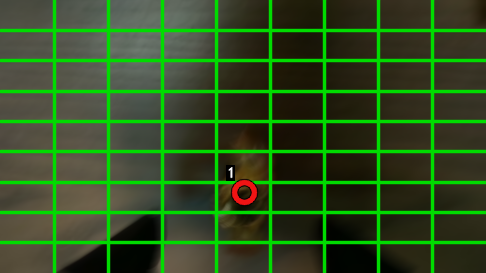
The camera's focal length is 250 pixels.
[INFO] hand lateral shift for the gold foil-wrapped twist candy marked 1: Right by 1 mm.
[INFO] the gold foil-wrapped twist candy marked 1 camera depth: 95 mm.
